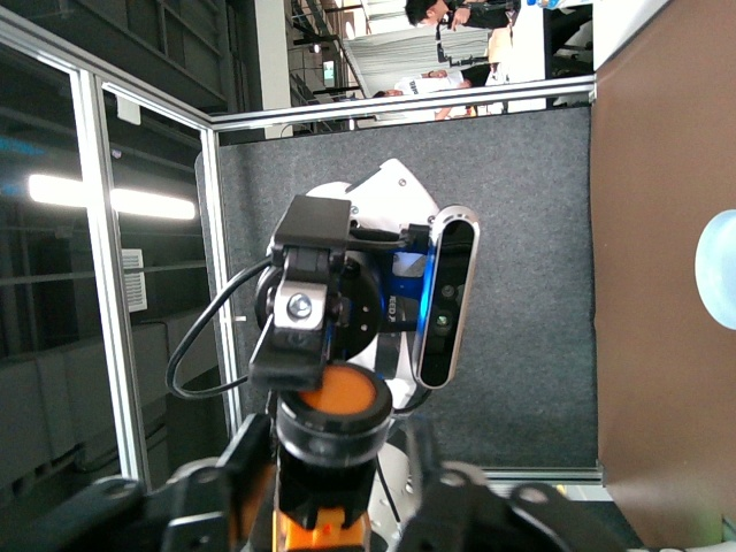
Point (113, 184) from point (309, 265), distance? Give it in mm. roughly 980 mm
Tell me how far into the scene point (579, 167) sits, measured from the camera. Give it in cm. Point (579, 167) sits about 133 cm away.
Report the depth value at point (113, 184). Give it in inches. Estimated at 37 in.
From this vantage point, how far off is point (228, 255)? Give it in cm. Roughly 153 cm from the viewpoint.
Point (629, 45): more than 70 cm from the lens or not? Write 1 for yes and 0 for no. 1
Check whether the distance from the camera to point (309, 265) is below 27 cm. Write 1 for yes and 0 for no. 1
